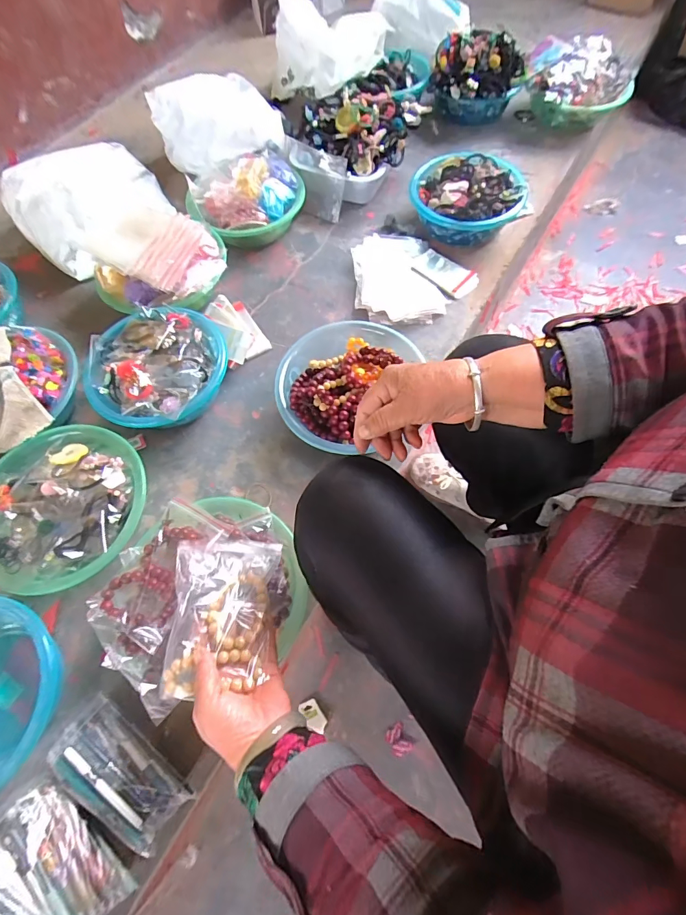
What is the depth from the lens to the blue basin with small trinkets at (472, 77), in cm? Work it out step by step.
Opposite edges: (478, 29), (478, 124)
Actual size across the view: about 22.6 cm
Apparent size = 124 - 29 = 95 px
Focal length: about 410 px
Depth = focal length * actual size / apparent size = 410 * 22.6 / 95 = 97.5 cm
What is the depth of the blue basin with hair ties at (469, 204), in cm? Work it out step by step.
Opposite edges: (409, 198), (528, 198)
Actual size across the view: about 24.6 cm
Apparent size = 528 - 409 = 119 px
Depth = focal length * actual size / apparent size = 410 * 24.6 / 119 = 84.8 cm
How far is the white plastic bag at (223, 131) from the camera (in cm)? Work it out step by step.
Opposite edges: (164, 150), (277, 110)
Actual size across the view: about 28.1 cm
Apparent size = sqrt((277 - 164)^2 + (150 - 110)^2) = 120 px
Depth = focal length * actual size / apparent size = 410 * 28.1 / 120 = 96.0 cm
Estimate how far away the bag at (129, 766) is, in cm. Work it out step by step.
Opposite edges: (68, 725), (166, 823)
Actual size across the view: about 16.1 cm
Apparent size = sqrt((166 - 68)^2 + (823 - 725)^2) = 139 px
Depth = focal length * actual size / apparent size = 410 * 16.1 / 139 = 47.5 cm
